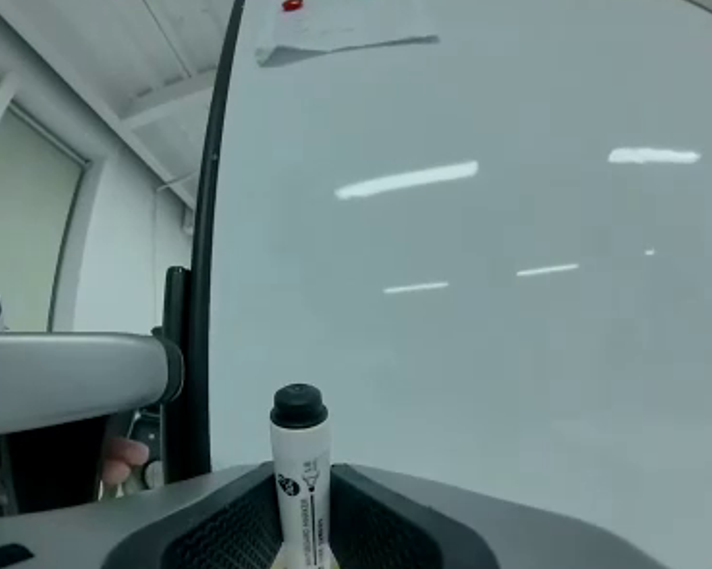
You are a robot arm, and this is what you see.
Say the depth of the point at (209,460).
175 millimetres
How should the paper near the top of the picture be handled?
Gently, so it doesn't tear
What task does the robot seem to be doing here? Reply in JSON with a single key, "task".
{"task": "using a marker at a whiteboard"}
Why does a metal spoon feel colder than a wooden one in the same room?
Metal conducts heat away from your hand faster than wood does.
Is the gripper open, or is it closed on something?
Closed on something
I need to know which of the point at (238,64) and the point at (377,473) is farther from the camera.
the point at (238,64)
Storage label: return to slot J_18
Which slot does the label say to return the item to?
The label says to return it to slot J_18.
